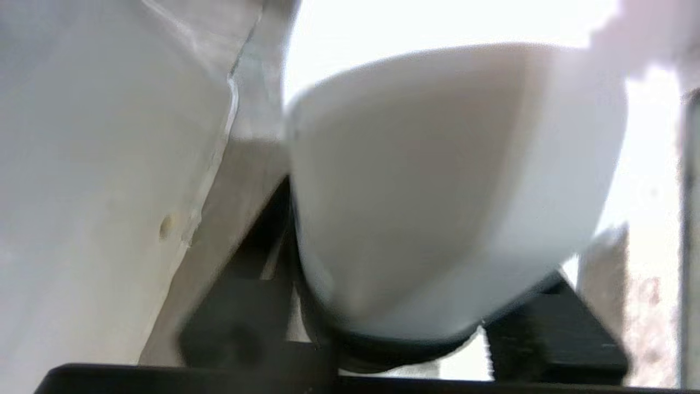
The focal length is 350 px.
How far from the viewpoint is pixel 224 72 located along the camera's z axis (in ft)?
0.962

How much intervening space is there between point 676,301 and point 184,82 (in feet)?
1.275

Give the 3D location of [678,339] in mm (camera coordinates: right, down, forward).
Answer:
(227, 97, 244)

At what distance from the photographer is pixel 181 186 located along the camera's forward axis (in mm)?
251

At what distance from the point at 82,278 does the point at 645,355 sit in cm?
36.7

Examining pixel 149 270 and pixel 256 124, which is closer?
pixel 149 270

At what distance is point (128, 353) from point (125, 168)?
0.121 meters

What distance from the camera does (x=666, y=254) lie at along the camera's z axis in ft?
0.879

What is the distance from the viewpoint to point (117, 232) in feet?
0.696

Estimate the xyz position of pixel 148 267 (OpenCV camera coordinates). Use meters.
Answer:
(-0.136, 0.046, 0.234)

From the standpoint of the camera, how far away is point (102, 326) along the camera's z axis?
21.1 centimetres

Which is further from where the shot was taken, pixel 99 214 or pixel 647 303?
pixel 647 303

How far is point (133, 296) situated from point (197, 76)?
15.9 cm

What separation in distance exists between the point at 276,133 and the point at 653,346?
319 mm

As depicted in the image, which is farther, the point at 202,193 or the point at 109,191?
the point at 202,193

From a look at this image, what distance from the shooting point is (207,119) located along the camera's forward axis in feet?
0.880

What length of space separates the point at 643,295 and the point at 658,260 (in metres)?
0.032

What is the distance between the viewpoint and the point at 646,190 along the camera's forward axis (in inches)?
11.15

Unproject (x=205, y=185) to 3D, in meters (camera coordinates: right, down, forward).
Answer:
(-0.112, -0.010, 0.269)

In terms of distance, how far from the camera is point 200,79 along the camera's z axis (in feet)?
0.861

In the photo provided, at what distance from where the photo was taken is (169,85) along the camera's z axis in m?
0.239
